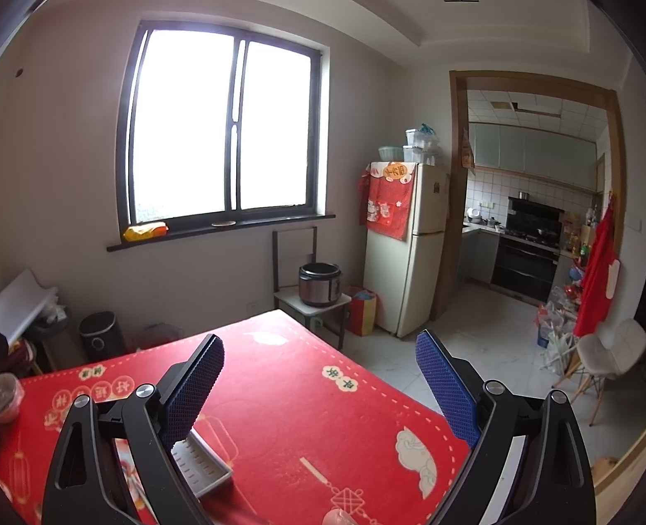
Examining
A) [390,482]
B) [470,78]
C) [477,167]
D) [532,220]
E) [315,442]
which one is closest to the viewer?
[390,482]

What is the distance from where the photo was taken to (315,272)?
157.4cm

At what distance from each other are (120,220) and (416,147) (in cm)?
189.8

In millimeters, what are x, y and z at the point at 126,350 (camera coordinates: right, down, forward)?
(-1054, 469, 1023)

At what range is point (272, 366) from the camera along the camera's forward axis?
62.5cm

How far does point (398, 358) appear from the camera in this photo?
5.622 feet

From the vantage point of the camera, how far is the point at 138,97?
36.01 inches

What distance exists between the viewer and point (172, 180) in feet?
4.084

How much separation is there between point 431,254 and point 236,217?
144.7 centimetres

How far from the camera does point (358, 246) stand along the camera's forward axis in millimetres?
2220

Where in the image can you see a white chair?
(604, 359)

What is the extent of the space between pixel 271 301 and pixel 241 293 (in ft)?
0.843

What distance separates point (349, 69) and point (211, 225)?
5.450 feet

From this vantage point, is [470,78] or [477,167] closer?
[470,78]

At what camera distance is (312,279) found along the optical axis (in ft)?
4.884

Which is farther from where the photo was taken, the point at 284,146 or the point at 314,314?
the point at 284,146

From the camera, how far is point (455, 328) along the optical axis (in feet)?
6.760

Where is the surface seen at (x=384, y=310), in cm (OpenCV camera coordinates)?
(49.7, 38.6, 200.3)
